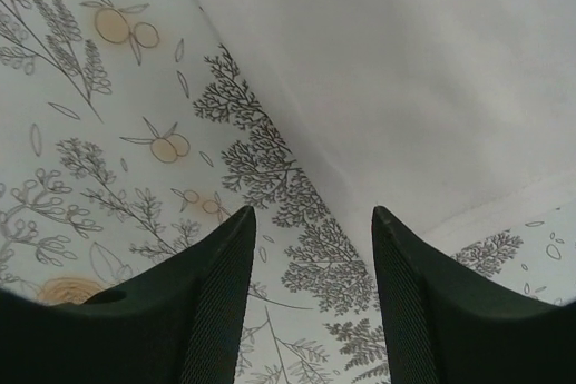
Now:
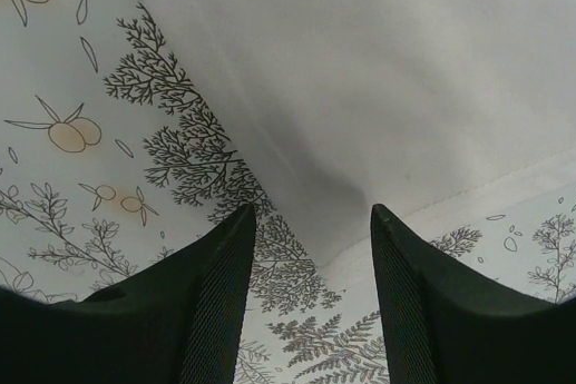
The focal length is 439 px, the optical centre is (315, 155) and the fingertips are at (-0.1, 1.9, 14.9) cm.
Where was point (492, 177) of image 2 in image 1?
[524, 184]
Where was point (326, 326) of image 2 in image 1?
[379, 329]
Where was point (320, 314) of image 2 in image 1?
[373, 316]
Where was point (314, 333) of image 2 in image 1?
[368, 336]
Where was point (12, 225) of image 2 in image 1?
[120, 223]
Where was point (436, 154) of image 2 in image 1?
[468, 162]
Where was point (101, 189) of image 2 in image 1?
[188, 194]
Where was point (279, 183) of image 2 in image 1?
[331, 188]
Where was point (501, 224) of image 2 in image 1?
[541, 230]
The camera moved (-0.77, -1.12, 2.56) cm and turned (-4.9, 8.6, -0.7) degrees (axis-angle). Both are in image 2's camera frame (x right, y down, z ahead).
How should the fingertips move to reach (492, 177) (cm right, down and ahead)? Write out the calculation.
Match in image 1: (524, 184)
Lens distortion: small
Without the rotation = (524, 184) rotated by (4.9, -8.6, 0.7) degrees = (448, 148)
Parallax in x = 448 − 492 = -44 px
Pixels from centre = 448 − 315 = 133 px
Depth = (focal length × move right − pixels from centre × move ahead) ÷ parallax = (439 × (-0.77) − 133 × 2.56) ÷ (-44) = (-338.03 − 340.48) ÷ (-44) = -678.51 ÷ (-44) = 15.4 cm
Right of the camera = (x − centre x) × depth ÷ focal length = (492 − 315) × 15.4 ÷ 439 = 6.2 cm
Down from the camera = (y − centre y) × depth ÷ focal length = (177 − 155) × 15.4 ÷ 439 = 0.8 cm
Offset = (right, down, depth) − fingertips = (6.2, 0.8, 15.4) − (-0.1, 1.9, 14.9) = (6.3, -1.1, 0.5) cm
Would the fingertips close on that exact spot? no
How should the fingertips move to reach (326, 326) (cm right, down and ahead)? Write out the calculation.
Match in image 1: (379, 329)
Lens distortion: small
Without the rotation = (379, 329) rotated by (4.9, -8.6, 0.7) degrees = (310, 286)
Parallax in y = 286 − 326 = -40 px
Pixels from centre = 286 − 155 = 131 px
Depth = (focal length × move down − pixels from centre × move ahead) ÷ parallax = (439 × (-1.12) − 131 × 2.56) ÷ (-40) = (-491.68 − 335.36) ÷ (-40) = -827.04 ÷ (-40) = 20.7 cm
Right of the camera = (x − centre x) × depth ÷ focal length = (326 − 315) × 20.7 ÷ 439 = 0.5 cm
Down from the camera = (y − centre y) × depth ÷ focal length = (326 − 155) × 20.7 ÷ 439 = 8.1 cm
Offset = (right, down, depth) − fingertips = (0.5, 8.1, 20.7) − (-0.1, 1.9, 14.9) = (0.6, 6.2, 5.8) cm
Would the fingertips close on that exact spot? no
